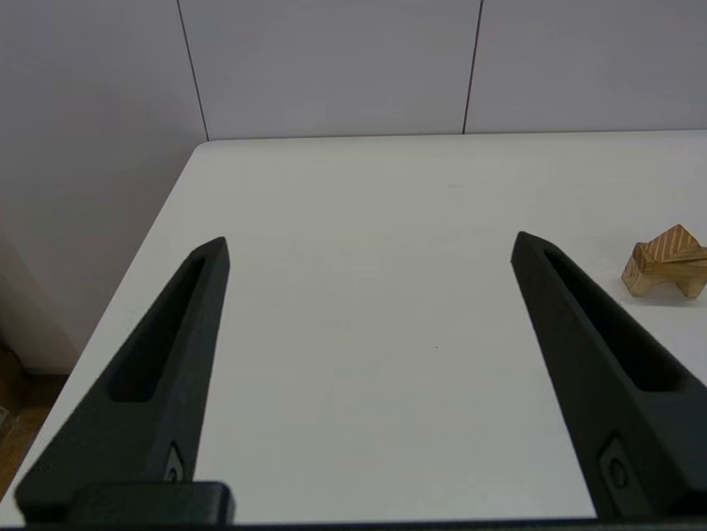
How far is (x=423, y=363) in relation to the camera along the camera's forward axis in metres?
0.405

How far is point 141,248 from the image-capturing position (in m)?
0.534

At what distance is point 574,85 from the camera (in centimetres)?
70.3

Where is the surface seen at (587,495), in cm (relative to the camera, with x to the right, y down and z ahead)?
(15.6, 15.4, 31.7)

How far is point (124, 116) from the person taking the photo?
28.66 inches

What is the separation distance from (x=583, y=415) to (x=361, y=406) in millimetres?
295

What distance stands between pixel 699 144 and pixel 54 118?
3.226ft

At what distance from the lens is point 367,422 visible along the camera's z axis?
1.186 ft

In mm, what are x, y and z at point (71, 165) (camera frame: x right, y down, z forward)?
(-475, -168, 784)

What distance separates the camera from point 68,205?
0.838m

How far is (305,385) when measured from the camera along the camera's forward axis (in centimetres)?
38.8

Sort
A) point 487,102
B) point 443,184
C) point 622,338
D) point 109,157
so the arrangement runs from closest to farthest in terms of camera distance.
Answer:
point 622,338
point 443,184
point 487,102
point 109,157

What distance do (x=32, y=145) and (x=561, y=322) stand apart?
894 millimetres

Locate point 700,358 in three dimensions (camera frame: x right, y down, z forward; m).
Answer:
(0.294, 0.079, 0.406)

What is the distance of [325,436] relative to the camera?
1.157ft

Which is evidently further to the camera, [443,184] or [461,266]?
[443,184]

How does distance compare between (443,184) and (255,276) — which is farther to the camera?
(443,184)

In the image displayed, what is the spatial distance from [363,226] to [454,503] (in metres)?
0.323

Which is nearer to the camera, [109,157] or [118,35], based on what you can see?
[118,35]

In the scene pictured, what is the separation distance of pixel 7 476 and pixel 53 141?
2.797 ft

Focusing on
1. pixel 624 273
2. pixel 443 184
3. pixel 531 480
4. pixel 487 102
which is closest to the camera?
pixel 531 480

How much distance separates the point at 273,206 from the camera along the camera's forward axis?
59.8 centimetres

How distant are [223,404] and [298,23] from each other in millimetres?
518
